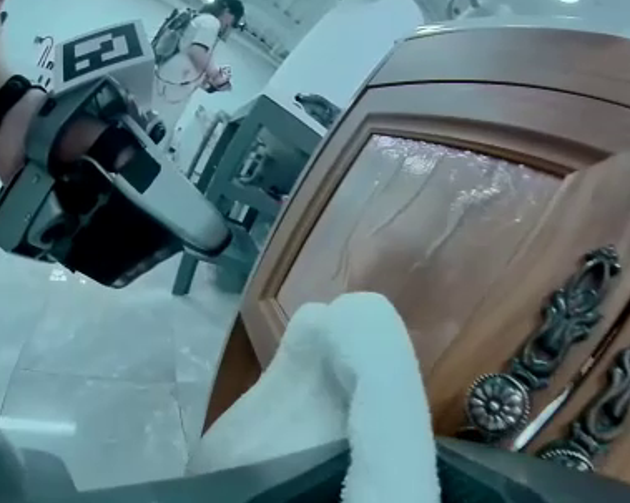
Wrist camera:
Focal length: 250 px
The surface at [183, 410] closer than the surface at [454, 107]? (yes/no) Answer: no
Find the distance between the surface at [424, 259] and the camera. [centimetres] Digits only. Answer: 13.5
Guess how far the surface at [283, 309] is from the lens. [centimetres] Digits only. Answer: 24.7
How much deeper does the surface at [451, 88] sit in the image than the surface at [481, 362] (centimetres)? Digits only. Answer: 7.9
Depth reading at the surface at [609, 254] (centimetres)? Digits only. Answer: 5.5
